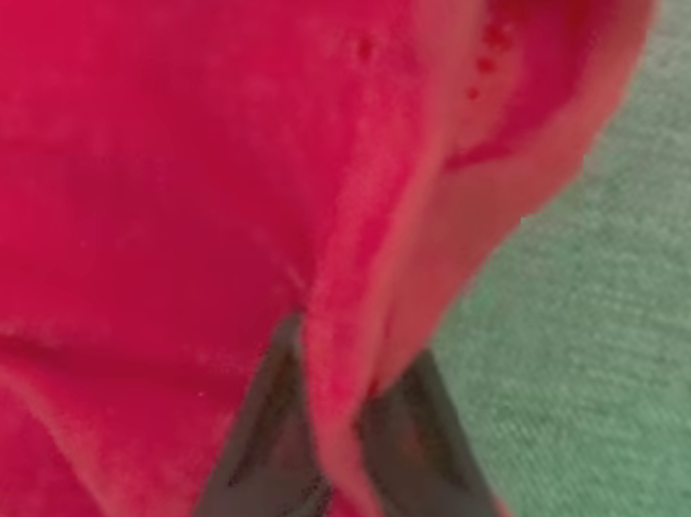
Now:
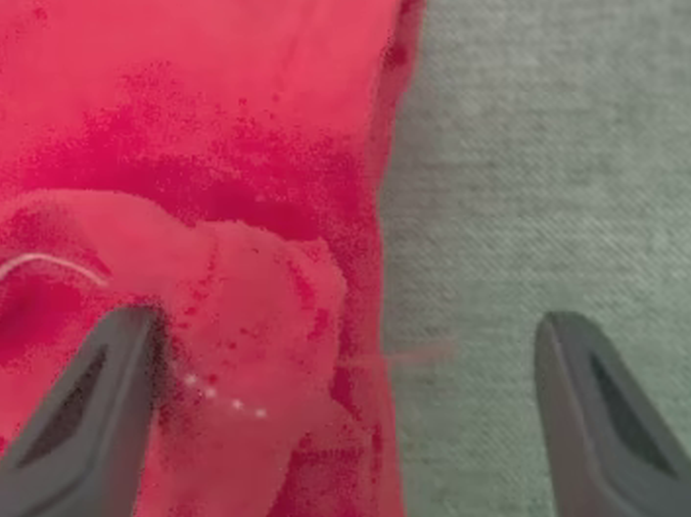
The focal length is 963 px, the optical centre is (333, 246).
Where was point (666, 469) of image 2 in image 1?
on the gripper
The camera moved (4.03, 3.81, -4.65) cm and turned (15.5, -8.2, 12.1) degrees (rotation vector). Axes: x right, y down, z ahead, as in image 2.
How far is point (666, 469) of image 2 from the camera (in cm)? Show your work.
Same point in image 1: it moves with the camera, so can't triangulate
Depth by eye ≈ 8.5 cm
